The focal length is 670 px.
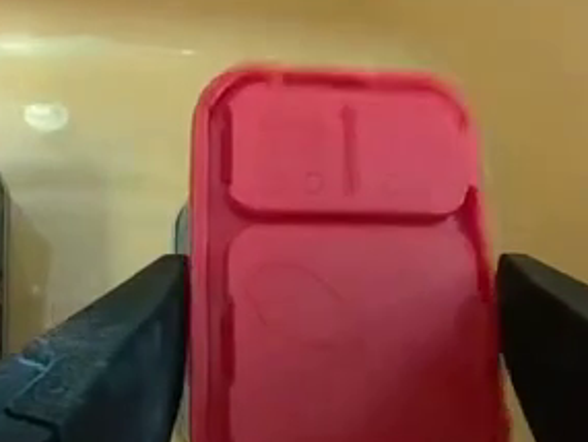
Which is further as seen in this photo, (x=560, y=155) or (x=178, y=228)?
(x=178, y=228)

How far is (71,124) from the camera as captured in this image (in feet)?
0.59

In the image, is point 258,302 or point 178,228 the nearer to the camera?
point 258,302

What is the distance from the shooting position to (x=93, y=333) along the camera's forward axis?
0.08 meters

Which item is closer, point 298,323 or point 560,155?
point 298,323

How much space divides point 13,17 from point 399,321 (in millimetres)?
139

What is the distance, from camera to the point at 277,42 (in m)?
0.19

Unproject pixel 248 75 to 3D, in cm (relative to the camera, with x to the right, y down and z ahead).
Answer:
(-0.7, -2.2, 10.2)

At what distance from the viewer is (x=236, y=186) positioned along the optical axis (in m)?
0.10

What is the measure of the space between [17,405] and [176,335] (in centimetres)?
3.3

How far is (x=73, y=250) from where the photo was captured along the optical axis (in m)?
0.17

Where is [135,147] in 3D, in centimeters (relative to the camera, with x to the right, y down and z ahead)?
(-4.4, -2.0, 18.3)

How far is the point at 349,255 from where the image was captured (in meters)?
0.10

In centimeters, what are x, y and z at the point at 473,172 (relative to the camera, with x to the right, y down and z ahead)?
(2.8, -0.8, 10.5)

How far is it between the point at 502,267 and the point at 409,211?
0.02 meters

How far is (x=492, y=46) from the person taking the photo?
17.1 centimetres

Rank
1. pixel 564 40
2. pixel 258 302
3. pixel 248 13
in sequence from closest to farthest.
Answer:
pixel 258 302 < pixel 564 40 < pixel 248 13

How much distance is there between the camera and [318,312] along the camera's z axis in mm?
96

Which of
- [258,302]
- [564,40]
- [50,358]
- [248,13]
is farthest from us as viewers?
[248,13]

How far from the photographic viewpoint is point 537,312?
0.09 metres

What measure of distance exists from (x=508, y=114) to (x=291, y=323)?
106mm

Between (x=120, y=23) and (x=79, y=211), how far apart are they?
0.05m
